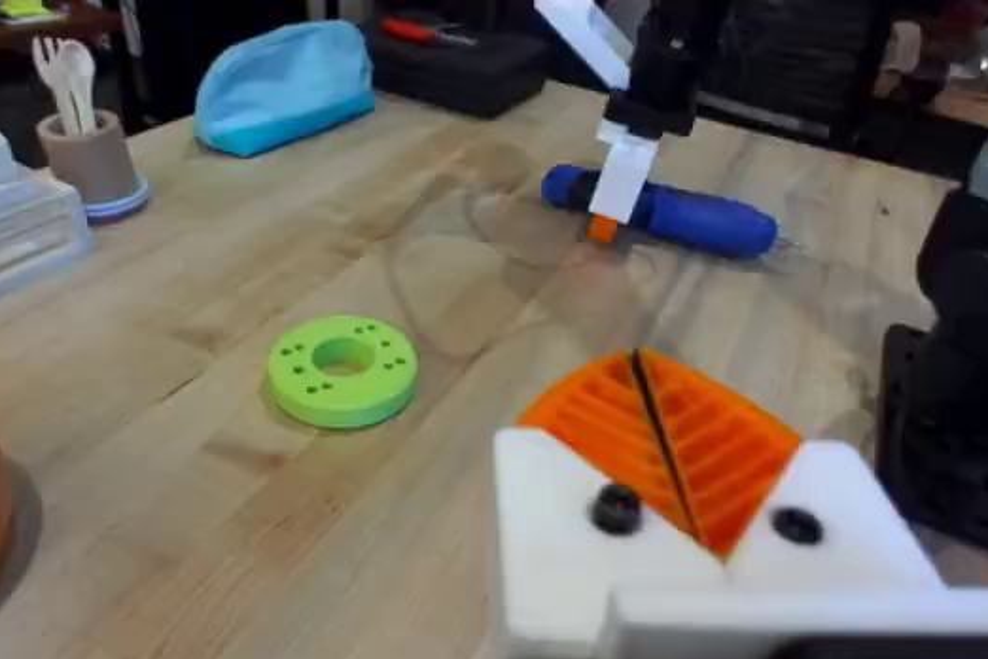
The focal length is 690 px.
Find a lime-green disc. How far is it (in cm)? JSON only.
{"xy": [341, 358], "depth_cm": 43.3}
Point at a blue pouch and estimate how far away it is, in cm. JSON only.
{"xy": [286, 86], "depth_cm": 69.0}
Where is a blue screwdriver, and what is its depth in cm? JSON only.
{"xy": [712, 224], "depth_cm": 57.0}
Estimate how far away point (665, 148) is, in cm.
79.1
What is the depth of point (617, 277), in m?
0.555
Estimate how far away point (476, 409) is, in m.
0.417
